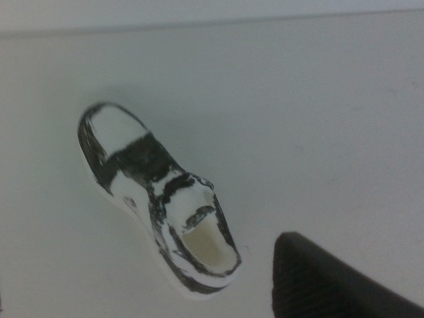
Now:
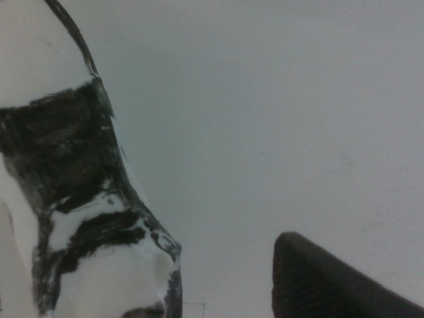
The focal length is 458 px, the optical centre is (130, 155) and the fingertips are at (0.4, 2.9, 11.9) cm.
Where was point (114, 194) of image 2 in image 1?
[175, 169]
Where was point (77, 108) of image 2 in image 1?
[146, 143]
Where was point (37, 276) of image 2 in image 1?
[153, 209]
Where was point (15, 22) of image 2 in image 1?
[109, 118]
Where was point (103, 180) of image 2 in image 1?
[168, 166]
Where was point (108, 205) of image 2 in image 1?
[174, 174]
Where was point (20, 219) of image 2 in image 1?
[137, 195]
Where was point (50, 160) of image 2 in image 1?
[142, 165]
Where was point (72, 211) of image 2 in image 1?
[160, 180]
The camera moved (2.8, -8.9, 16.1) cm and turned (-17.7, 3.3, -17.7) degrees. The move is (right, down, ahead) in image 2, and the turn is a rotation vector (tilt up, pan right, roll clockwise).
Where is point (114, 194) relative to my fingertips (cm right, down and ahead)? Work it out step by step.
Same point in image 1: (175, 169)
Lens distortion: small
Corrected for the turn = (175, 169) rotated by (17.7, -3.3, 17.7) degrees = (166, 36)
Disparity in y = 36 - 194 = -158 px
Pixels from centre = 36 - 155 = -119 px
Depth = (focal length * move down - pixels from centre * move ahead) / disparity = (458 * (-8.9) - (-119) * 16.1) / (-158) = (-4076.2 - (-1915.9)) / (-158) = -2160.3 / (-158) = 13.7 cm
Right of the camera = (x - centre x) * depth / focal length = (114 - 130) * 13.7 / 458 = -0.5 cm
Down from the camera = (y - centre y) * depth / focal length = (194 - 155) * 13.7 / 458 = 1.2 cm
Offset = (right, down, depth) - fingertips = (-0.5, 1.2, 13.7) - (0.4, 2.9, 11.9) = (-0.9, -1.7, 1.8) cm
Would closing now pinch that exact spot? no
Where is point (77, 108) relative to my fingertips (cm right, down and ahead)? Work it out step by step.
Same point in image 1: (146, 143)
Lens distortion: small
Corrected for the turn = (146, 143) rotated by (17.7, -3.3, 17.7) degrees = (146, 0)
Disparity in y = 0 - 108 = -108 px
Pixels from centre = 0 - 155 = -155 px
Depth = (focal length * move down - pixels from centre * move ahead) / disparity = (458 * (-8.9) - (-155) * 16.1) / (-108) = (-4076.2 - (-2495.5)) / (-108) = -1580.7 / (-108) = 14.6 cm
Right of the camera = (x - centre x) * depth / focal length = (77 - 130) * 14.6 / 458 = -1.7 cm
Down from the camera = (y - centre y) * depth / focal length = (108 - 155) * 14.6 / 458 = -1.5 cm
Offset = (right, down, depth) - fingertips = (-1.7, -1.5, 14.6) - (0.4, 2.9, 11.9) = (-2.1, -4.4, 2.7) cm
Would closing now pinch that exact spot? no
